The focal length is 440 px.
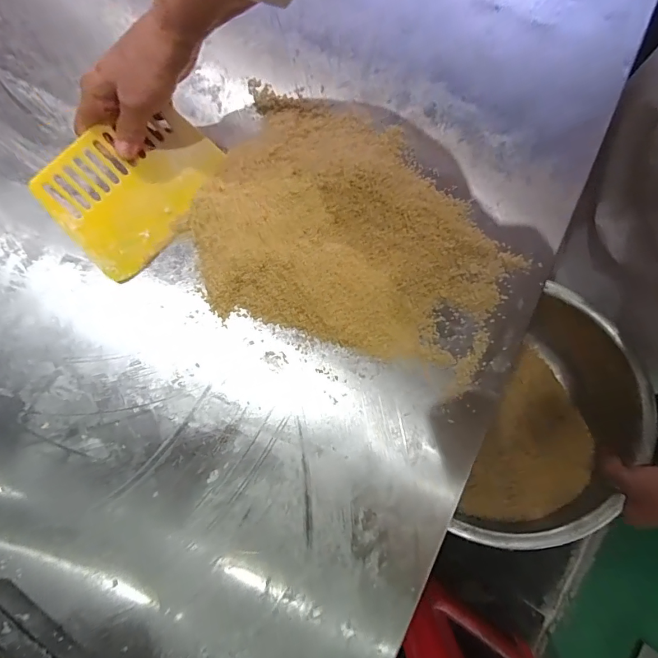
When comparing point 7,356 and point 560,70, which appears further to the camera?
point 560,70

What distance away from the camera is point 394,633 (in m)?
0.376

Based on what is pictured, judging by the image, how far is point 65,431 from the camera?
1.360ft

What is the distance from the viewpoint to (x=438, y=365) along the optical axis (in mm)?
420

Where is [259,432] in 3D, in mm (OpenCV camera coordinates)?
(-65, 96, 410)

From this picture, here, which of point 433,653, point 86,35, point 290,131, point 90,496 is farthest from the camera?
point 433,653

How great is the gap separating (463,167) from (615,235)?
287 mm

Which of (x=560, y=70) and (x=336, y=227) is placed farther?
(x=560, y=70)

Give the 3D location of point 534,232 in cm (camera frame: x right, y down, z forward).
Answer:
(20.7, -9.7, 44.4)

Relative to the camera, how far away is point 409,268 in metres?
0.428

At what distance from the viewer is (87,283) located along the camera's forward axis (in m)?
0.441

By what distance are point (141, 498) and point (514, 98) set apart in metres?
0.553

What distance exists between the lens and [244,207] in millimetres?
425

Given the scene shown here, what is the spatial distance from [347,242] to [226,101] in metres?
0.215

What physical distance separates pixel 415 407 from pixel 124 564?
0.977 ft

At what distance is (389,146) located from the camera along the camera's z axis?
1.492ft

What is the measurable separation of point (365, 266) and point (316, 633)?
32.8 centimetres

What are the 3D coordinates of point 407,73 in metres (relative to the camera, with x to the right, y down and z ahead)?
(0.085, -0.279, 0.481)

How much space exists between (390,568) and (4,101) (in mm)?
625

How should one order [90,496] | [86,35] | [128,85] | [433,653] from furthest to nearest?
[433,653]
[86,35]
[90,496]
[128,85]

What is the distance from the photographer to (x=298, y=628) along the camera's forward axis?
37.6cm

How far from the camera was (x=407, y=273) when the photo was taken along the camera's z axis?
0.428 m

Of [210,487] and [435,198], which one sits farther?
[435,198]
